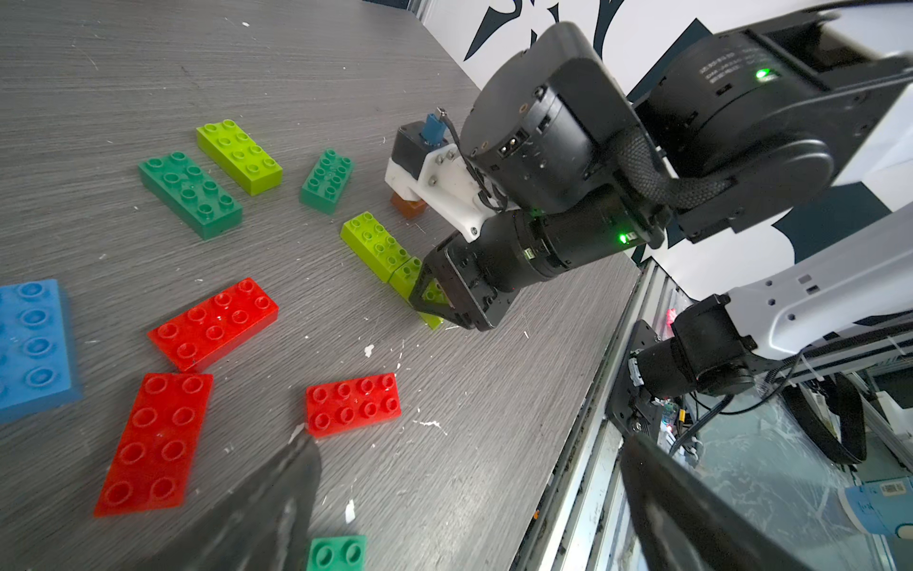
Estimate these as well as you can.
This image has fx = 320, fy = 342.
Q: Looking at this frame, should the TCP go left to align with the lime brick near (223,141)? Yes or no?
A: yes
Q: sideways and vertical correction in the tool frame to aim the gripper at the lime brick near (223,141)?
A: Move 21.2 cm left and 5.9 cm up.
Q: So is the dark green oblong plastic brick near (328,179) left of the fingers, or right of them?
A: Left, as far as I can tell.
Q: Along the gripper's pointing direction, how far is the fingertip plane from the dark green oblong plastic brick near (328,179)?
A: About 26.7 cm, forward only.
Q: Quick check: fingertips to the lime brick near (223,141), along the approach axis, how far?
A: Approx. 23.8 cm.
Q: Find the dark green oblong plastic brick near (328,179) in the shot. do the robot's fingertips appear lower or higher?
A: In the shot, the robot's fingertips appear lower than the dark green oblong plastic brick near (328,179).
